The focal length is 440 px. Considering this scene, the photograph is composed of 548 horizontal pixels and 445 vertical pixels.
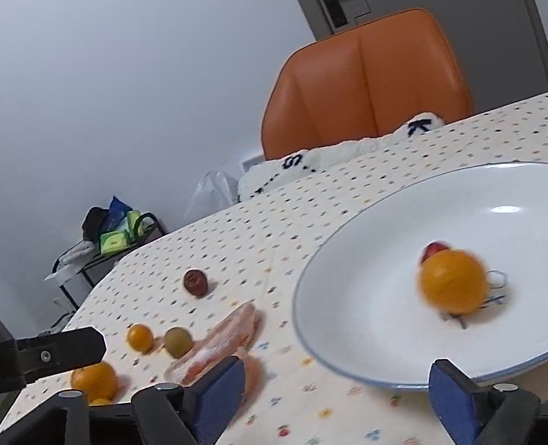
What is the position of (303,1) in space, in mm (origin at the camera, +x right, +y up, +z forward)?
(86, 845, 1544)

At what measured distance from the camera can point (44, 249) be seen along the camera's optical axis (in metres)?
2.28

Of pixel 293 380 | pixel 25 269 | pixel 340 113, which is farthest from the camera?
pixel 25 269

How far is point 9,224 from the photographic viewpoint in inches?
88.50

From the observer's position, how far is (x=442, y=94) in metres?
0.68

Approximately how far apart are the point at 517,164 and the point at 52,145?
216.4 centimetres

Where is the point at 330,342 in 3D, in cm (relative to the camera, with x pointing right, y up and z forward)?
(3.0, -6.4, 23.1)

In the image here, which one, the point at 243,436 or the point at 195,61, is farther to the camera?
the point at 195,61

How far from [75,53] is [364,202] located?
72.35 inches

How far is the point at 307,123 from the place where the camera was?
921 millimetres

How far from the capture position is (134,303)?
19.27 inches

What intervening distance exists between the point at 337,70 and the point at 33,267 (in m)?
2.22

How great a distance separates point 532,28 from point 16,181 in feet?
8.32

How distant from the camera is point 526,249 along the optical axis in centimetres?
24.2

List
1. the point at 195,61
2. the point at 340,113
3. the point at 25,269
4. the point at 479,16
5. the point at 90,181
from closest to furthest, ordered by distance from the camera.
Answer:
the point at 340,113 < the point at 479,16 < the point at 195,61 < the point at 90,181 < the point at 25,269

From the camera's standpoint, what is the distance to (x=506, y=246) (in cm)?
25.4

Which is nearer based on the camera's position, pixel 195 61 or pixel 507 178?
pixel 507 178

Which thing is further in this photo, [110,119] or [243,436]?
[110,119]

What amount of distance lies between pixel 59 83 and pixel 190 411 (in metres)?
2.13

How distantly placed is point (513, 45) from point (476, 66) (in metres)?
0.18

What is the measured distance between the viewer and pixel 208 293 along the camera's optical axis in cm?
41.8

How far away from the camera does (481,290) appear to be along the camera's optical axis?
0.689ft

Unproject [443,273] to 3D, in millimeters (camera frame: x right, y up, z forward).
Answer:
(86, -25, 213)
